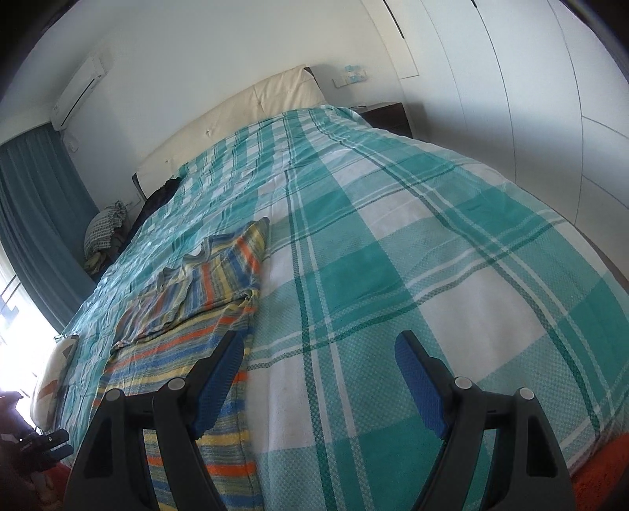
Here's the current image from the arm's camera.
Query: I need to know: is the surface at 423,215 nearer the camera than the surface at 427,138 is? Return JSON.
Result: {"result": true}
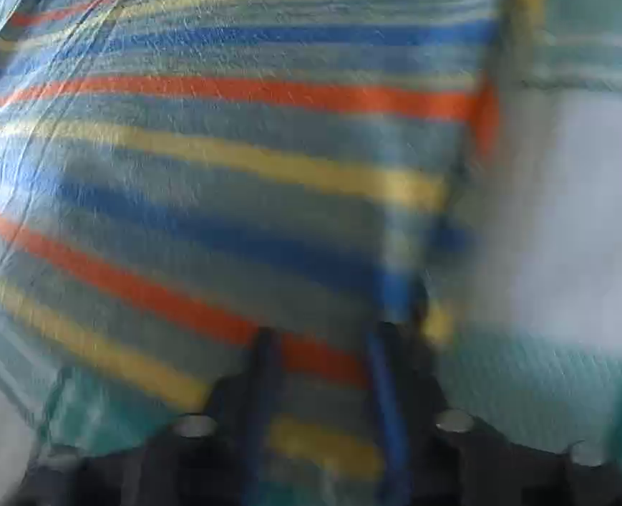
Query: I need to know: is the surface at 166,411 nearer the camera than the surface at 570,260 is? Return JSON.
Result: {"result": false}
